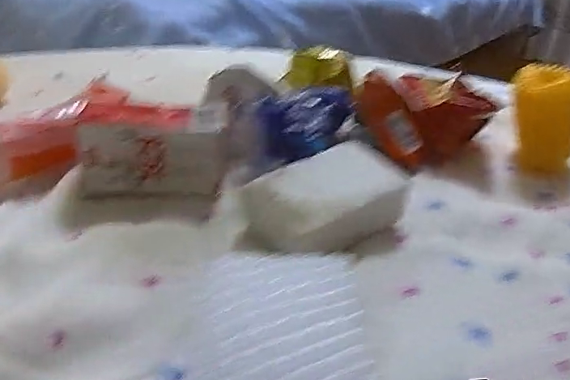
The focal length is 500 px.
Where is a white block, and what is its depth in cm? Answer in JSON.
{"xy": [325, 198], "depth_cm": 26.5}
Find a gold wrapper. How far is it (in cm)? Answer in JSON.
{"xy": [321, 63], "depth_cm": 39.5}
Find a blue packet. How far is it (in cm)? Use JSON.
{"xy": [301, 120], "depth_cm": 31.6}
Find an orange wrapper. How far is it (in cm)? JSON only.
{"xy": [34, 144], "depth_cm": 29.1}
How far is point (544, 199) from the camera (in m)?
0.351
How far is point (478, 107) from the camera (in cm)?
36.0
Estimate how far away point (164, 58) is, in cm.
46.3
